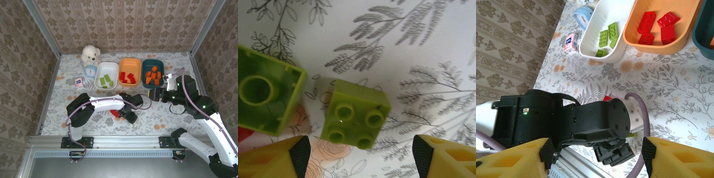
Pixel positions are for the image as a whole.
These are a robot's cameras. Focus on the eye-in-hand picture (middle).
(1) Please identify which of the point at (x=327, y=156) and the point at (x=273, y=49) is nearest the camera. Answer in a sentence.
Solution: It's the point at (x=273, y=49).
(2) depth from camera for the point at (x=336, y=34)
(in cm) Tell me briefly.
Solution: Somewhere near 7.7 centimeters.
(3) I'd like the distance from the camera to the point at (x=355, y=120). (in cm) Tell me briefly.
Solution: Somewhere near 7.6 centimeters.
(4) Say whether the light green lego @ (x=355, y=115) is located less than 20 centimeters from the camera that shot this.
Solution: yes
